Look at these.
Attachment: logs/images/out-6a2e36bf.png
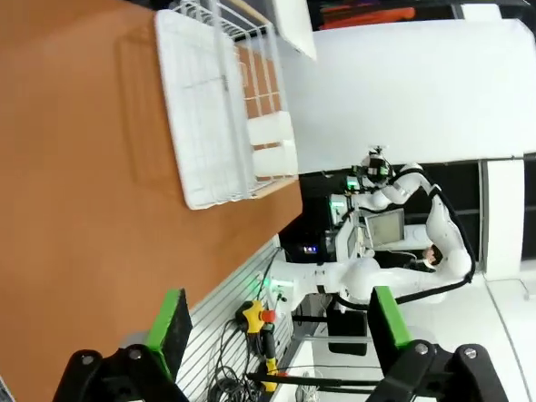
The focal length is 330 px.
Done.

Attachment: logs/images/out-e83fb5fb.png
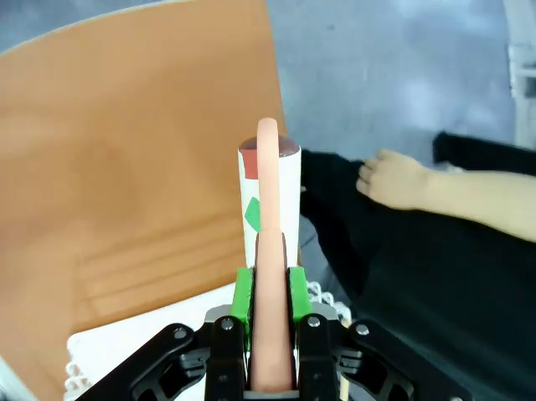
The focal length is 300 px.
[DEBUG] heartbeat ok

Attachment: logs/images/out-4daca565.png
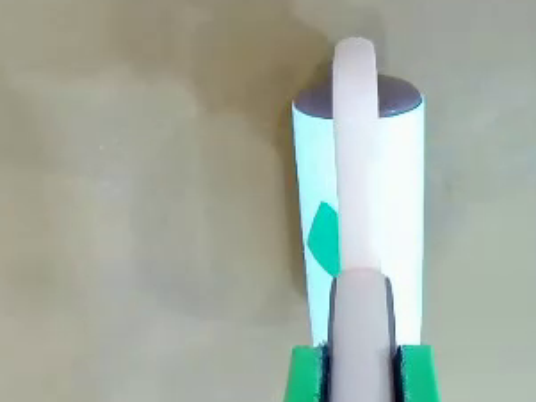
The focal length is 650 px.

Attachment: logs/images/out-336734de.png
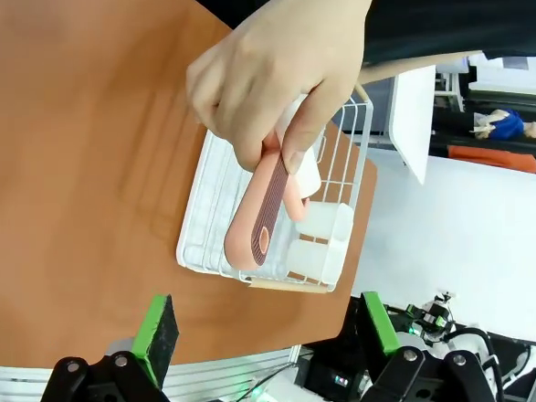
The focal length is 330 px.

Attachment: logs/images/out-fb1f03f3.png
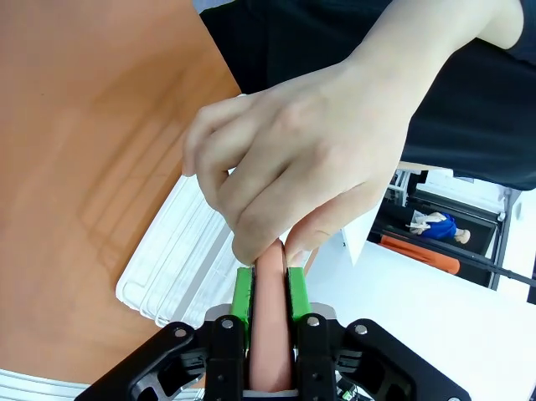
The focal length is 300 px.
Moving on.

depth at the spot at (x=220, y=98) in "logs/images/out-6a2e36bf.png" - 30.2 inches.
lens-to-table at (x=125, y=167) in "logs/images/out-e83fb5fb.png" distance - 14.2 inches.
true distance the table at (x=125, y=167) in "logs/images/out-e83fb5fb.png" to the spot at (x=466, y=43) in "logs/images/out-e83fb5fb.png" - 95.2 inches.
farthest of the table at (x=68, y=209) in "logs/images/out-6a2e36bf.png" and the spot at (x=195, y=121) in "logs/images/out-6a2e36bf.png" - The spot at (x=195, y=121) in "logs/images/out-6a2e36bf.png".
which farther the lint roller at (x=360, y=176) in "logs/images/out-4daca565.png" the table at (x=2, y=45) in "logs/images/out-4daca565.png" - The table.
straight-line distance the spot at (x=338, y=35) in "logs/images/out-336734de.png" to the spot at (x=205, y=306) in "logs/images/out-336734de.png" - 19.5 inches.
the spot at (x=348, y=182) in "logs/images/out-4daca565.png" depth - 6.0 inches.
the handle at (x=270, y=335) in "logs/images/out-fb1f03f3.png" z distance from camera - 4.1 inches.
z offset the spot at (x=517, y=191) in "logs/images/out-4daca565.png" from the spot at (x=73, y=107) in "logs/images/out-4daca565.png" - 3.1 inches.
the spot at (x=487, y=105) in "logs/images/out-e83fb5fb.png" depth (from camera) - 76.7 inches.
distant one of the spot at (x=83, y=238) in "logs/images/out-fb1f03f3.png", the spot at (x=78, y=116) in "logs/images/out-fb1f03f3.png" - The spot at (x=83, y=238) in "logs/images/out-fb1f03f3.png".
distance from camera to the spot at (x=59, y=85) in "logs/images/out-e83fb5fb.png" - 11.6 inches.
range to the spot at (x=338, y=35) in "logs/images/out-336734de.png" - 7.8 inches.
